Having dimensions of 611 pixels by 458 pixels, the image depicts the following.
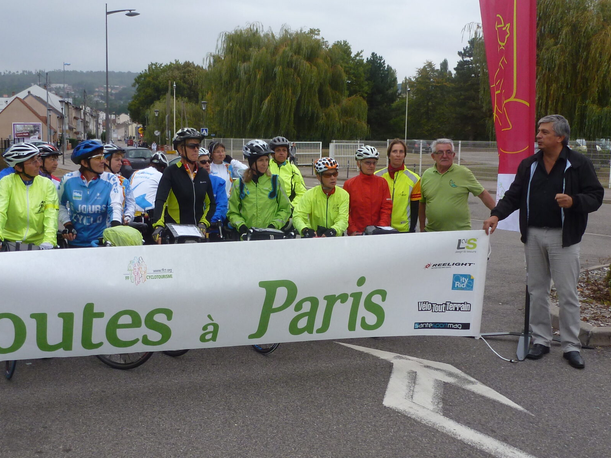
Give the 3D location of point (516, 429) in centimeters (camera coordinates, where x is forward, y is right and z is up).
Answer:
(428, 133, -128)

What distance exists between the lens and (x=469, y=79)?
78095mm

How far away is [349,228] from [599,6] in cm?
2782

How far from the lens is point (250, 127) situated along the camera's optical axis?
141ft

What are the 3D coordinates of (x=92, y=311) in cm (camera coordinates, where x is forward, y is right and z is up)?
(448, -151, -59)

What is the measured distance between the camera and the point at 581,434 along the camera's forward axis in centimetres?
427

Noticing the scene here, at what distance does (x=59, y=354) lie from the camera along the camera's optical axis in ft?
14.9

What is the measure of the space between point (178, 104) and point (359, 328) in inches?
2967

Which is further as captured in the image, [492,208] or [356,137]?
[356,137]

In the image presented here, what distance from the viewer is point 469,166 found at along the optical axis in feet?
97.7

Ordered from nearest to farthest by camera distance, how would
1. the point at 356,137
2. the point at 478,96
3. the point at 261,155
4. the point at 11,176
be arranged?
the point at 11,176, the point at 261,155, the point at 356,137, the point at 478,96

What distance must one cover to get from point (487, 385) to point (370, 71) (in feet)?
251

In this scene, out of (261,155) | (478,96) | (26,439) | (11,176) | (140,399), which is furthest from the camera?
(478,96)

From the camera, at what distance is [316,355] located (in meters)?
5.61

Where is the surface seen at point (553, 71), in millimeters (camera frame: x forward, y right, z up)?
(29931, 11035, 7078)

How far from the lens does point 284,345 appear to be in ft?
19.3

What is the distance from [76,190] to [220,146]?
3930mm

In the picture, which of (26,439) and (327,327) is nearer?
(26,439)

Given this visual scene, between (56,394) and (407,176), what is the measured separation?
4.10 m

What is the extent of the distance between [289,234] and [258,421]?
271 centimetres

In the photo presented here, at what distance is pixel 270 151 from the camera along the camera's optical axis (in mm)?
6885

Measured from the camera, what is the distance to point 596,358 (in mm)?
5778

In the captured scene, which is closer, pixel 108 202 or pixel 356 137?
pixel 108 202
